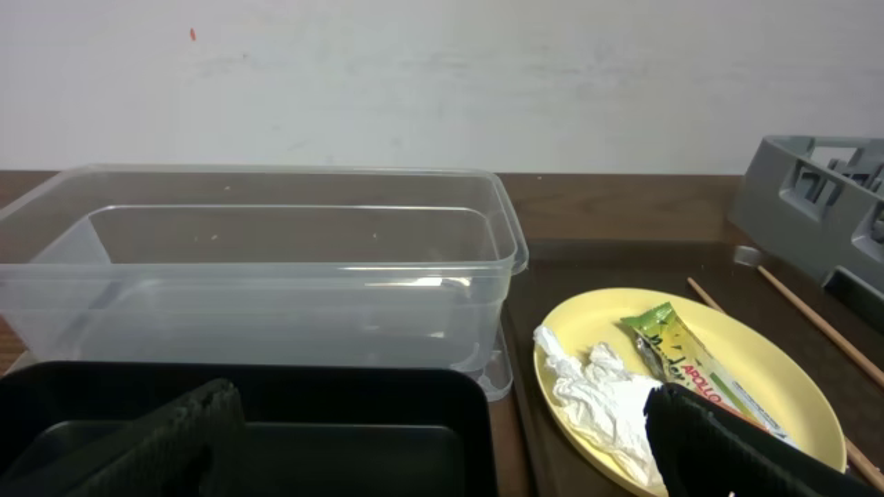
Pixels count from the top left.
In a per-half count of items, which half's total, right or left, does the chopstick located at (858, 461) not add to?
a: left b: right
-> a: left
Suppose the picture is rotated 270 degrees counterclockwise. Is the chopstick located at (858, 461) then in the top or bottom half?
a: top b: bottom
-> b: bottom
